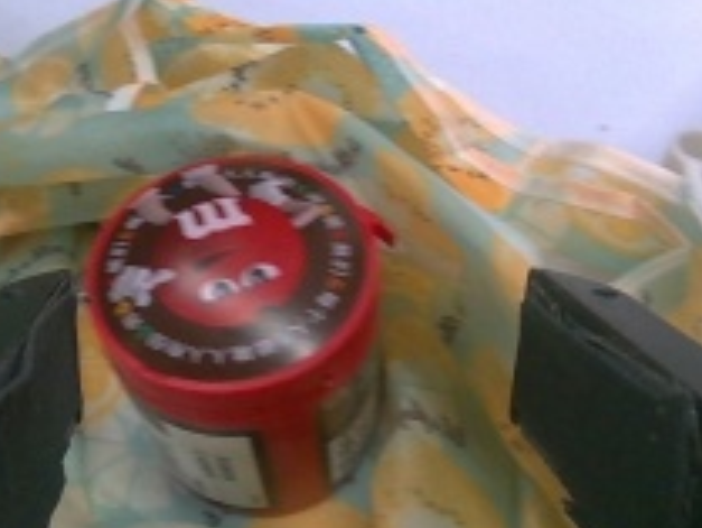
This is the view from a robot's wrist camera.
Which lies at the greater depth: the jar seen at (240,331) or the spot at pixel (347,496)?
Options: the jar seen at (240,331) | the spot at pixel (347,496)
the spot at pixel (347,496)
Looking at this photo, what's the depth of the spot at pixel (8,395)?
Options: 10.7 cm | 4.5 cm | 2.9 cm | 6.9 cm
6.9 cm
What's the length of the vector from the jar seen at (240,331) to the spot at pixel (532,220)?
Options: 5.9 cm | 21.7 cm | 11.4 cm
11.4 cm
Is the spot at pixel (52,388) nearer to the camera than the spot at pixel (233,227), or the other way round?
Options: the spot at pixel (233,227) | the spot at pixel (52,388)
the spot at pixel (52,388)
is the camera less than 40 cm away from the spot at pixel (532,220)
Options: Yes | No
Yes
Need the farther of the spot at pixel (579,190) and the spot at pixel (317,206) from the camera.
Options: the spot at pixel (317,206) | the spot at pixel (579,190)
the spot at pixel (579,190)
